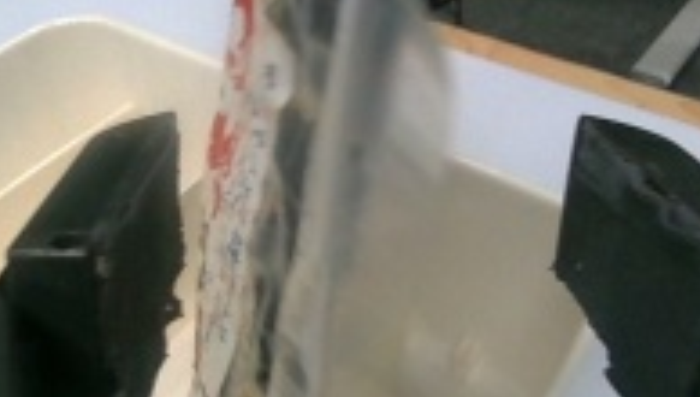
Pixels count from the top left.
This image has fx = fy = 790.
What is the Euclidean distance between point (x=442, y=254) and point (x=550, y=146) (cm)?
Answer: Best guess: 14.1 centimetres.
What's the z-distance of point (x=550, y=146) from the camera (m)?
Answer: Around 0.379 metres.
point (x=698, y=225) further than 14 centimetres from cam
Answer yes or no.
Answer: No
